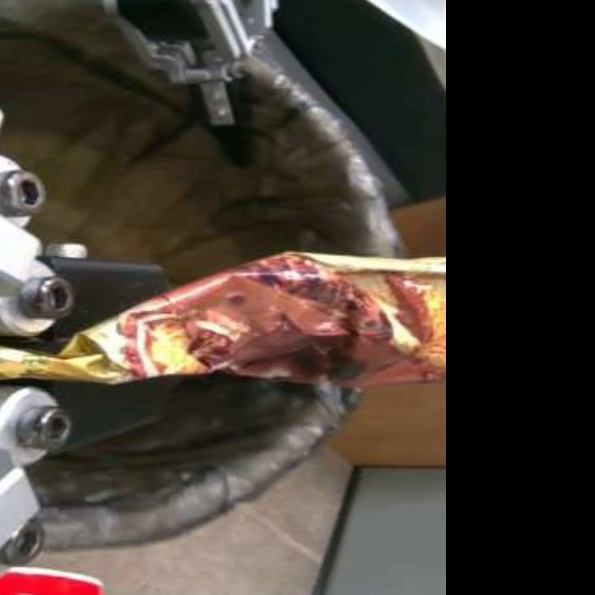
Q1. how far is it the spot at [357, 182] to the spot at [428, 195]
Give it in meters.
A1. ~0.800 m

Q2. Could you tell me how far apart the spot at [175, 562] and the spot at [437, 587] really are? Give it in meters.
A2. ~0.321 m

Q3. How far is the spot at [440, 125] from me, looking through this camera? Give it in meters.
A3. ~0.925 m

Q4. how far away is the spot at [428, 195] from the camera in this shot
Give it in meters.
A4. ~1.024 m

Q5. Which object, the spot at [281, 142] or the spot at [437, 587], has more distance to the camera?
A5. the spot at [437, 587]

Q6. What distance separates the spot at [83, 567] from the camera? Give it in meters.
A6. ~0.620 m

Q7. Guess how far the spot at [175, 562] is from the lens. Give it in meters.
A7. ~0.708 m

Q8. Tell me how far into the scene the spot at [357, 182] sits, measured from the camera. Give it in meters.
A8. ~0.277 m

